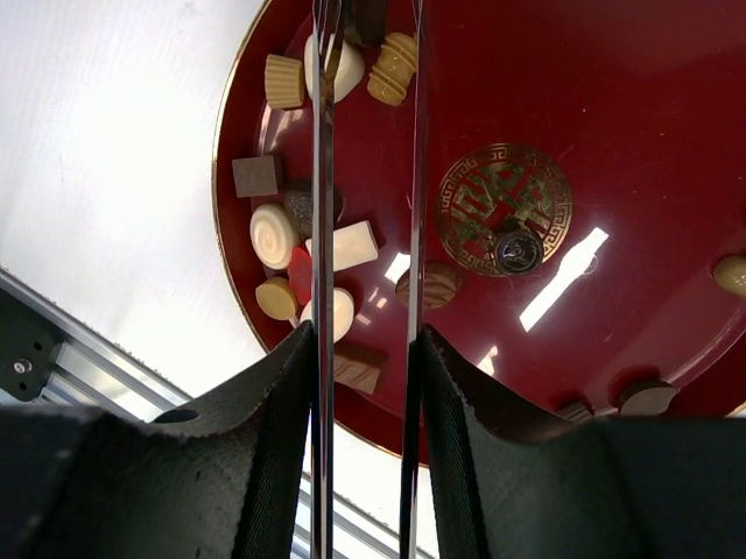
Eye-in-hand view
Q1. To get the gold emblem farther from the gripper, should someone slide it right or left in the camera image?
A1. right

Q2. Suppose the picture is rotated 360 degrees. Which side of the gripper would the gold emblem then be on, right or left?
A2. right

